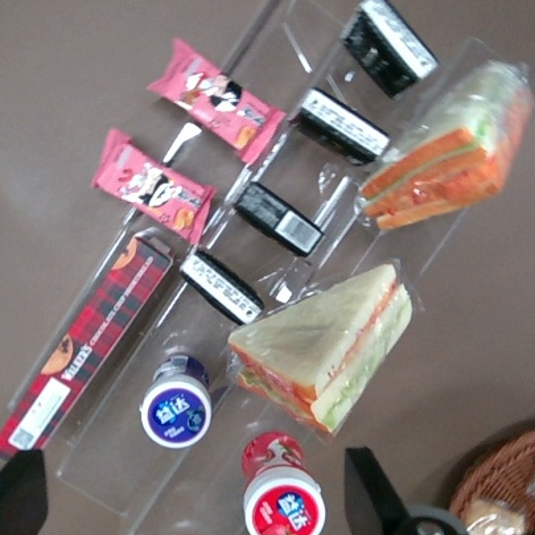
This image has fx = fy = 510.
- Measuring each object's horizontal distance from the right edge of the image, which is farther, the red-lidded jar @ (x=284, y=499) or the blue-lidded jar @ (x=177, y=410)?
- The blue-lidded jar
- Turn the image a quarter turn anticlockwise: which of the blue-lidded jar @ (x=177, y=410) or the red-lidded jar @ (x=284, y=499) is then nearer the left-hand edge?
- The blue-lidded jar
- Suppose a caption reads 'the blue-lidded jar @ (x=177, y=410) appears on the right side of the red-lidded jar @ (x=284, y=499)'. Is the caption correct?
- No
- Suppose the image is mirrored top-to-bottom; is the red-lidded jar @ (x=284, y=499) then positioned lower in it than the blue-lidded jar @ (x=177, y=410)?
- No
